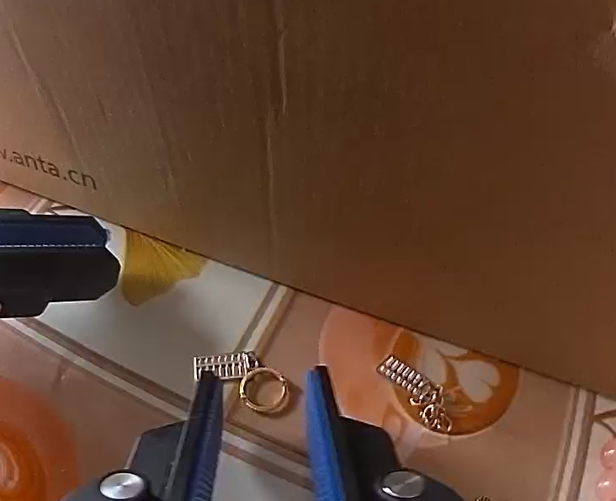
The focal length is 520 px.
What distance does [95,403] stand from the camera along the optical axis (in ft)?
0.48

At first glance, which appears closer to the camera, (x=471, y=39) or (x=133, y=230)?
(x=471, y=39)

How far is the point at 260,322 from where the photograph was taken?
166 millimetres

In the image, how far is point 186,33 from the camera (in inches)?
4.17

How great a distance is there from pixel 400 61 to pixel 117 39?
0.07 m

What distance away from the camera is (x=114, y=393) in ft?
0.49

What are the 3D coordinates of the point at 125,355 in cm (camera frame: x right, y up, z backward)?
(-5.8, -3.4, -15.7)

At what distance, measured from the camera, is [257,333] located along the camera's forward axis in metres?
0.16

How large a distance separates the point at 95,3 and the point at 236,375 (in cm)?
11.2

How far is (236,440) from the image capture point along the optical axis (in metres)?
0.14

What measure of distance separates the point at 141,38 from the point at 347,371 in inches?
4.39

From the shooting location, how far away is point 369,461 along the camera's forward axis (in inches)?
3.54

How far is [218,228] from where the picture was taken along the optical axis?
0.532ft

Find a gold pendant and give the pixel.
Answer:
[421, 386]

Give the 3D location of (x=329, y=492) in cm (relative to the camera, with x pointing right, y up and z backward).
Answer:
(0.4, -4.1, -8.1)

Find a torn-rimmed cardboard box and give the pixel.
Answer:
(421,130)

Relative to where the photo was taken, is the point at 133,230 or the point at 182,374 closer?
the point at 182,374

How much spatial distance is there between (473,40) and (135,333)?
5.24 inches
